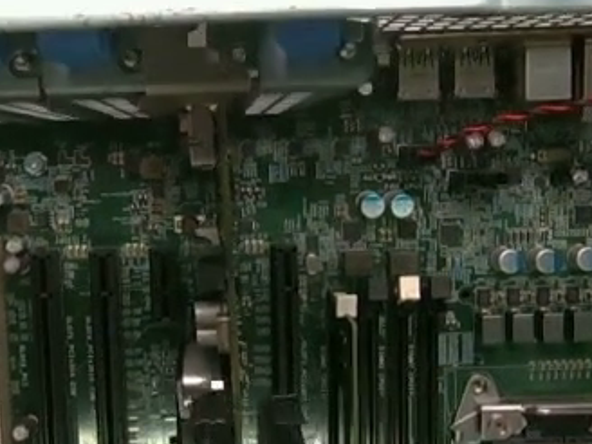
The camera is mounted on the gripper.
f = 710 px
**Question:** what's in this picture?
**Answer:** it's a view of a green computer motherboard with long dark slots, small round capacitors, metal ports along the top and a twisted red and black wire.

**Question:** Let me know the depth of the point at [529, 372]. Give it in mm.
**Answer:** 260 millimeters

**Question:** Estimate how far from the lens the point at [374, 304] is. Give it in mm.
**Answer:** 237 millimeters

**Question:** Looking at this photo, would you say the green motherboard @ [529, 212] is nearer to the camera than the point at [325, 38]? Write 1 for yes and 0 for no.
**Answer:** 0

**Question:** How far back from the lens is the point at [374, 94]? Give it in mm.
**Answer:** 242 millimeters

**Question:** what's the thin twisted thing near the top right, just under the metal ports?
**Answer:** a red and black wire

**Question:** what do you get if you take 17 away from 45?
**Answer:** 45 minus 17 is 28.

